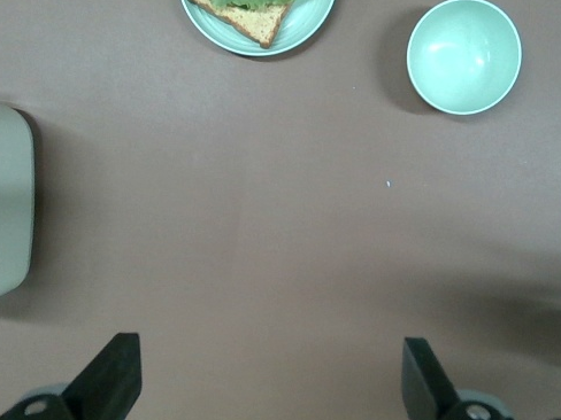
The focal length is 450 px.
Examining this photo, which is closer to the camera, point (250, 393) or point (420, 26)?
point (420, 26)

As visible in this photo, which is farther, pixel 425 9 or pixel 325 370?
pixel 325 370

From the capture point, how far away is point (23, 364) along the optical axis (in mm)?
650

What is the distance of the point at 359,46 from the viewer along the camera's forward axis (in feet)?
1.835

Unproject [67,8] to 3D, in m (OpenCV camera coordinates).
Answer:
(-0.274, -0.260, 0.572)

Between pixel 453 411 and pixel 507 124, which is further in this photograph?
pixel 507 124

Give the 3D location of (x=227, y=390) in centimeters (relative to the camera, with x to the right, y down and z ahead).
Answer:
(-7.5, 25.5, 64.2)

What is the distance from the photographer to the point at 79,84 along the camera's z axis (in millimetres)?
586

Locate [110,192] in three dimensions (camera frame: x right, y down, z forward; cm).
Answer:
(-22.7, -2.5, 60.6)

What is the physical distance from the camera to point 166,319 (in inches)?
24.81

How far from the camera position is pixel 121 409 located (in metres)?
0.140

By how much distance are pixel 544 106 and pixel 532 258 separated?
20.4cm

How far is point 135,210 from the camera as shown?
60.9 cm

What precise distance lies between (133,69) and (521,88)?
504 millimetres

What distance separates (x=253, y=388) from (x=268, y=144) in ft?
1.129

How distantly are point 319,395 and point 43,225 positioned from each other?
44.8 cm

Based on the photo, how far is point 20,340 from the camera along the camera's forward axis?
645mm

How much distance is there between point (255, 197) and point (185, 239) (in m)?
0.111

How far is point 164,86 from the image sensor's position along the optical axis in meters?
0.581

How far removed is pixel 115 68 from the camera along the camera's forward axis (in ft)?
1.904

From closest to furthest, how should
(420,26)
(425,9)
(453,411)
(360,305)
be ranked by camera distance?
(453,411), (420,26), (425,9), (360,305)

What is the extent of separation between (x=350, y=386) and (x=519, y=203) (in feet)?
1.122

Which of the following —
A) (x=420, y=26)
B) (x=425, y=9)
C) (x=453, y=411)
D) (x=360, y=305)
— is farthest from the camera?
(x=360, y=305)
